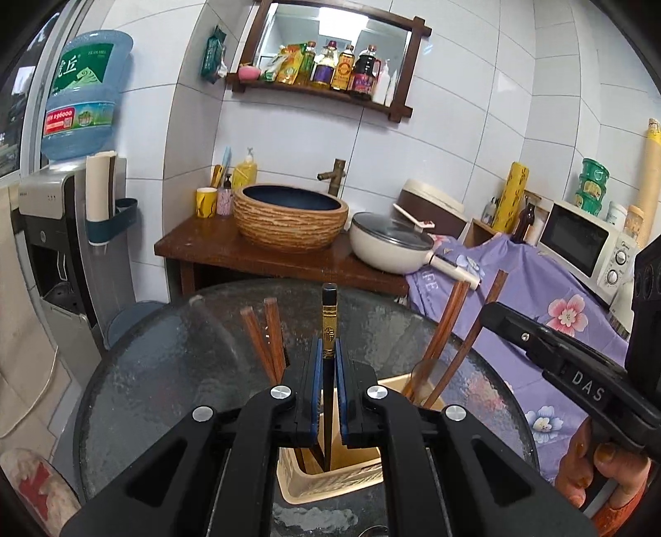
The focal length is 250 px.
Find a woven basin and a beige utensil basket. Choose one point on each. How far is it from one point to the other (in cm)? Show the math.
Woven basin: at (289, 217), depth ≈ 66.5 cm
Beige utensil basket: at (331, 479), depth ≈ 14.3 cm
Gap in the image plane ≈ 33.1 cm
Depth gap = 66.5 - 14.3 = 52.2 cm
Distance = √(gap in the image plane² + depth gap²) = √(33.1² + 52.2²) = 61.8 cm
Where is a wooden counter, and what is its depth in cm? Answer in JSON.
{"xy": [248, 252], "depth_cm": 71.2}
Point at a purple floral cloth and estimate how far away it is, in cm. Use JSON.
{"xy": [537, 289], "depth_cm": 68.8}
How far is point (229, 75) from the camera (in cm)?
71.5
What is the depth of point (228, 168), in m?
0.968
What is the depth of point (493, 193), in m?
1.089
